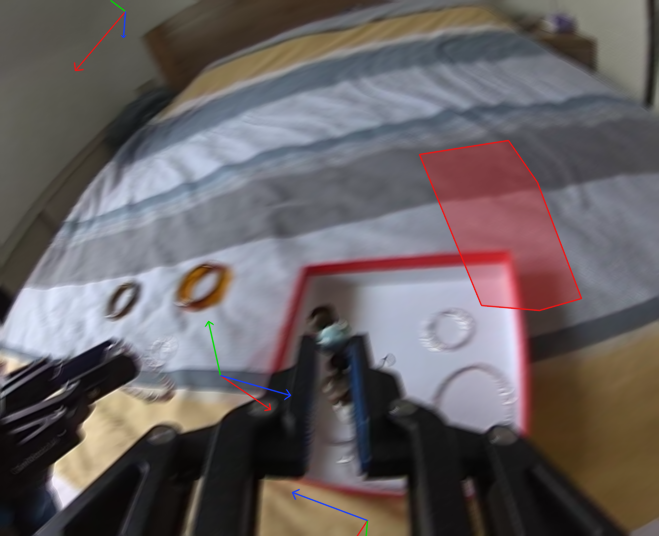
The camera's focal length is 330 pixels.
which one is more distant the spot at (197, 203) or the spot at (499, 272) the spot at (197, 203)
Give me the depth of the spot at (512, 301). about 0.254 metres
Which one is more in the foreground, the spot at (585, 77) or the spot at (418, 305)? the spot at (418, 305)
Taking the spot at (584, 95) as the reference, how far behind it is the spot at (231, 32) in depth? about 0.915 metres
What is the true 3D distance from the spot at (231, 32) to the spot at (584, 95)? about 1.657 metres
